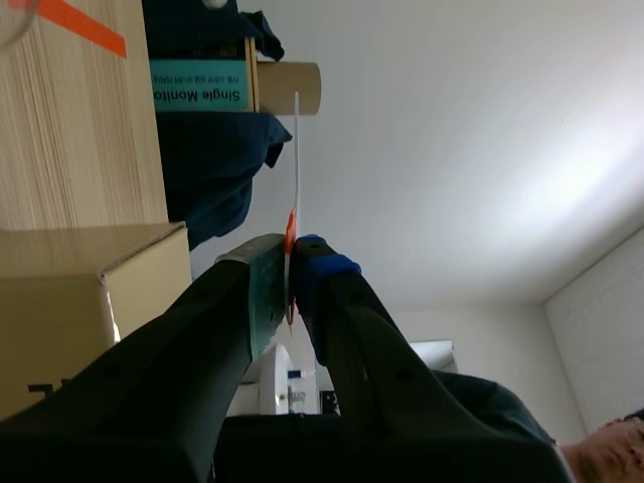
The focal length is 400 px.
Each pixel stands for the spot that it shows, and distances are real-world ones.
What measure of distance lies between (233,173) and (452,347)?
2118mm

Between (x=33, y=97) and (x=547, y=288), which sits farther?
(x=547, y=288)

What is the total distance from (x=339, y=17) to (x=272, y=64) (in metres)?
0.433

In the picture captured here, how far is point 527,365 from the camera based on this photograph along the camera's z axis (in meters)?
2.262

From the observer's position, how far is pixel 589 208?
1545 millimetres

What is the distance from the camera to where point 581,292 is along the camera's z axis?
2.034 metres

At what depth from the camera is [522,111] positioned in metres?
1.137

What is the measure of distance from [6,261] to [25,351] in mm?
40

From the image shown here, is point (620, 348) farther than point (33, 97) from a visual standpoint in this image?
Yes

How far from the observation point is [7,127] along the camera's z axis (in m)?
0.225

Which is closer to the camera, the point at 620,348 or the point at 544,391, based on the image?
the point at 620,348

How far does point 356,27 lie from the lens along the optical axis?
91.5cm

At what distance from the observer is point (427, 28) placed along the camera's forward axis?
0.923 m

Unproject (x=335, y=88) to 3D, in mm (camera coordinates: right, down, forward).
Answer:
(20, -407, 1057)

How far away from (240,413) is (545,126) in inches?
74.85

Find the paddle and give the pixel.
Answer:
(296, 162)

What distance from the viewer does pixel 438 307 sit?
2.396m

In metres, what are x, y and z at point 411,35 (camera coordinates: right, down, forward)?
(0.199, -0.488, 0.937)
